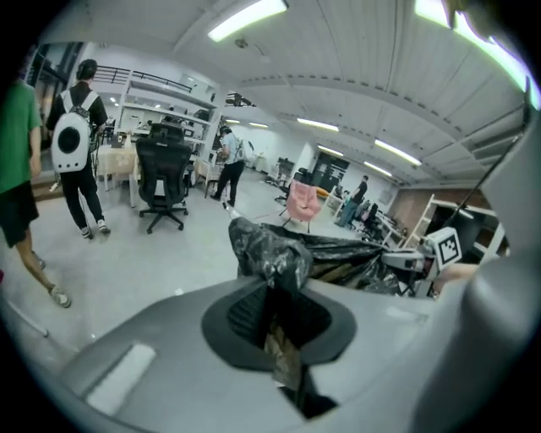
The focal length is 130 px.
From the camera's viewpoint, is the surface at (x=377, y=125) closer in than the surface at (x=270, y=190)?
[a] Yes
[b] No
a
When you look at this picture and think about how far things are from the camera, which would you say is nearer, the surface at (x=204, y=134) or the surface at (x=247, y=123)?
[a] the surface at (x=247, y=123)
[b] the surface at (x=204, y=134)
b
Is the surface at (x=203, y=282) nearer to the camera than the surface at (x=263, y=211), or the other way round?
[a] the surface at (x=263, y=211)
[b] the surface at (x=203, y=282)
b
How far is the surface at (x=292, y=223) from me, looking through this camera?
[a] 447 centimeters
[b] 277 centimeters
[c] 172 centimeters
b
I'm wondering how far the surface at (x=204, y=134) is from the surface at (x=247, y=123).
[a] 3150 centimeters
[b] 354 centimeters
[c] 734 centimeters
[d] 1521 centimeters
b
